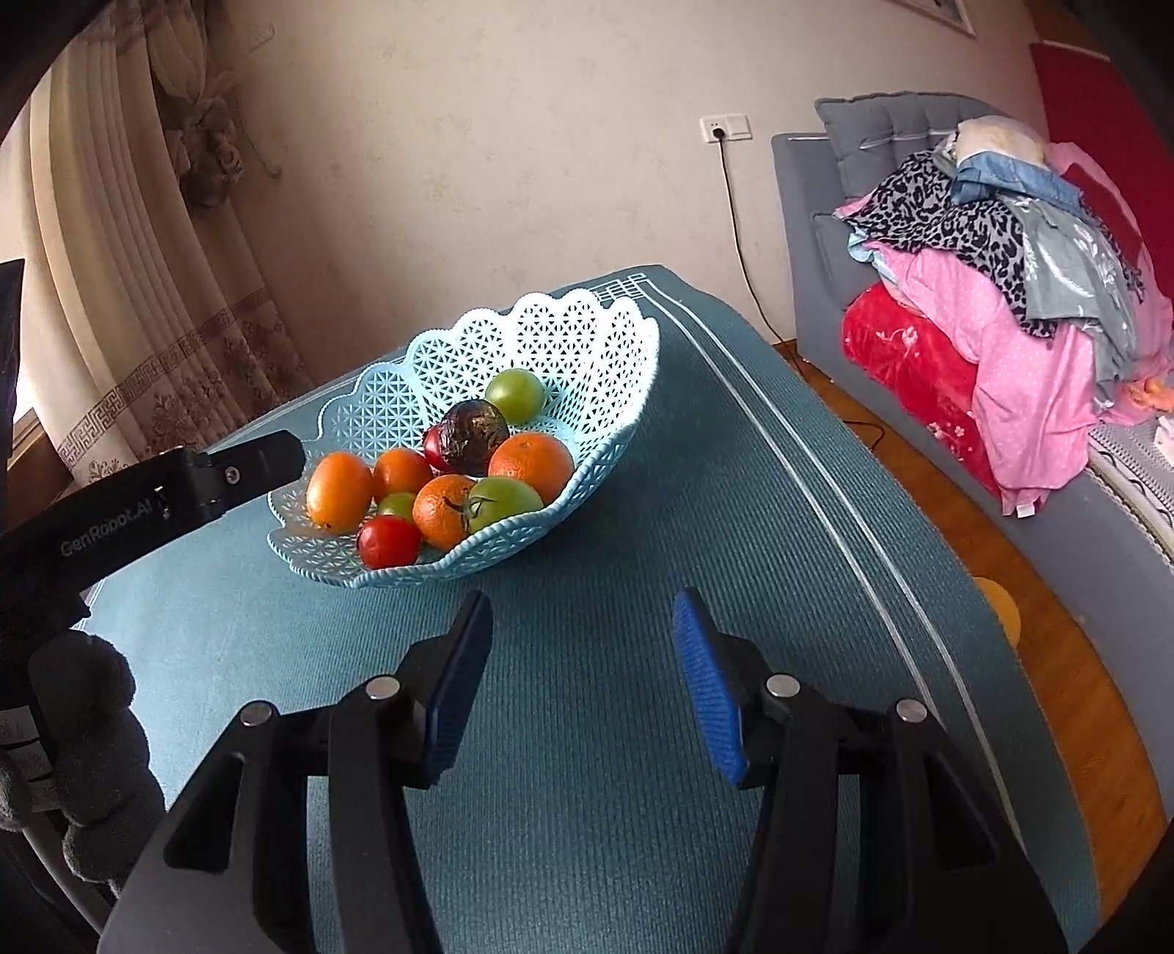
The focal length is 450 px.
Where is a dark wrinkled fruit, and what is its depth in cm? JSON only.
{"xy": [475, 428], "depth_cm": 22.0}
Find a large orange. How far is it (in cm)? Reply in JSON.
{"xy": [438, 511], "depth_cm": 17.6}
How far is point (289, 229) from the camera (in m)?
1.012
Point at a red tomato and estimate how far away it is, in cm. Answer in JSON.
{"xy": [389, 541], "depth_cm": 17.3}
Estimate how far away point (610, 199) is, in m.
1.188
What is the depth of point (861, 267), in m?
1.080
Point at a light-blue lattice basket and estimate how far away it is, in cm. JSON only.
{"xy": [593, 356], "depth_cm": 25.2}
